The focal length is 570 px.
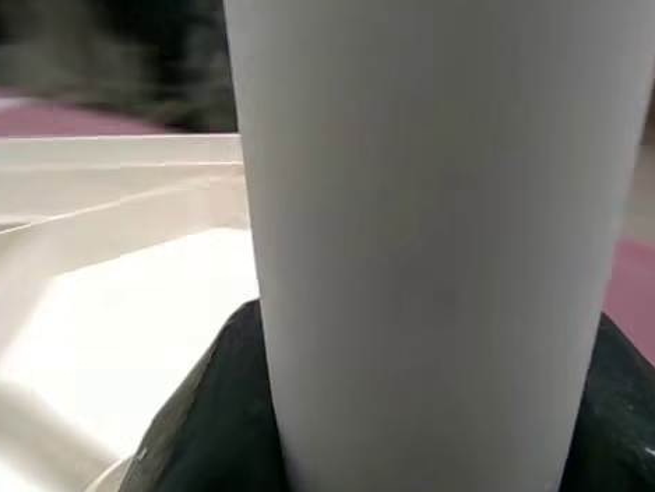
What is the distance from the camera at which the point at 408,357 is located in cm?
5.2

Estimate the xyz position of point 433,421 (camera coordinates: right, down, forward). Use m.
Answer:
(0.010, 0.017, 0.053)

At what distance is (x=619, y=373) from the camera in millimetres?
62

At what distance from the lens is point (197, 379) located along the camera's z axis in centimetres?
6.6

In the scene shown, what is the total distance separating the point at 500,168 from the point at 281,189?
0.020m

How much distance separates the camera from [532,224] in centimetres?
4.9

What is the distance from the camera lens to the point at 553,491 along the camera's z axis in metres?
0.063

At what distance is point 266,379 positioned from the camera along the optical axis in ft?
0.216

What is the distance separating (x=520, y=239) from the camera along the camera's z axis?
0.161 ft

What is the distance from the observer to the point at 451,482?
0.056m

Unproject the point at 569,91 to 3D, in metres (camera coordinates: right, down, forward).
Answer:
(0.020, -0.013, 0.046)

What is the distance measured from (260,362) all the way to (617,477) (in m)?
0.041

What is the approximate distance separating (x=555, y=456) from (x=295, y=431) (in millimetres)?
28

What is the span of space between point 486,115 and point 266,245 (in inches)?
0.98

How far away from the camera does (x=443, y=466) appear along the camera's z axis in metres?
0.055

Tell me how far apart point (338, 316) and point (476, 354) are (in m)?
0.013

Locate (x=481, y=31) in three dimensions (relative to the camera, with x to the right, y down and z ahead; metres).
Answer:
(0.012, -0.017, 0.044)

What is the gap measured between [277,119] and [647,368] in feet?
0.165
